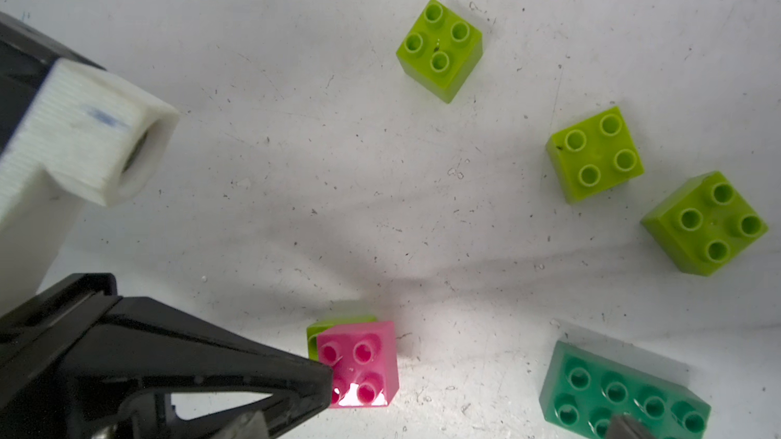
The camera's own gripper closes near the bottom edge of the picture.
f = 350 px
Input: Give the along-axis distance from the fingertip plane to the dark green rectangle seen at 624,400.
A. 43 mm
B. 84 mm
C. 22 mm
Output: A
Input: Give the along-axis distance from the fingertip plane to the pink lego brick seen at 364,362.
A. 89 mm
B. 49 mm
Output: B
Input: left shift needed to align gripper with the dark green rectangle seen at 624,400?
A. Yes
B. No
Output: B
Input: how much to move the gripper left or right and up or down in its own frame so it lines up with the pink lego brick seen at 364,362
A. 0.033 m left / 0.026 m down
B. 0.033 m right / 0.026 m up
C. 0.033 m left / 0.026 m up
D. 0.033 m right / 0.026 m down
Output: A
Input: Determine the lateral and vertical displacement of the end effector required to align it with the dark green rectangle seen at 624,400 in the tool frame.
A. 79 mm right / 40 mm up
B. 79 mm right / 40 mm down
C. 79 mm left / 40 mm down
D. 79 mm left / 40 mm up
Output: B
